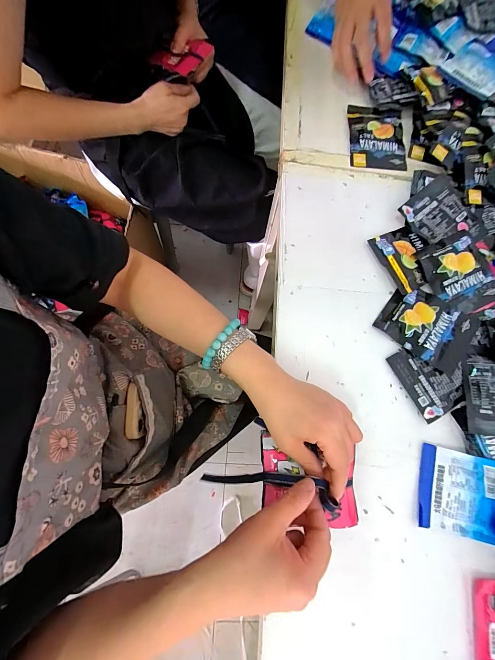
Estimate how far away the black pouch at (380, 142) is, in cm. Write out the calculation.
Opposite edges: (376, 108), (376, 169)
Actual span ≈ 9.4 cm
Apparent span = 169 − 108 = 61 px
Focal length ≈ 280 px
Distance = focal length × actual span ÷ apparent span = 280 × 9.4 ÷ 61 = 43.1 cm
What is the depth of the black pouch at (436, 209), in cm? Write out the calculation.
Opposite edges: (436, 176), (478, 238)
Actual span ≈ 10.5 cm
Apparent span = √((478 − 436)² + (238 − 176)²) = 75 px
Distance = focal length × actual span ÷ apparent span = 280 × 10.5 ÷ 75 = 39.2 cm
